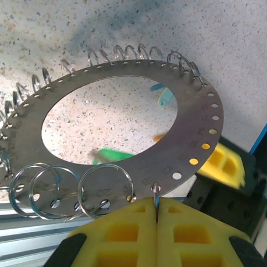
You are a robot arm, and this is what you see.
Is the gap between the fingertips and the pale key at (166, 96) smaller than 40 centimeters? -> yes
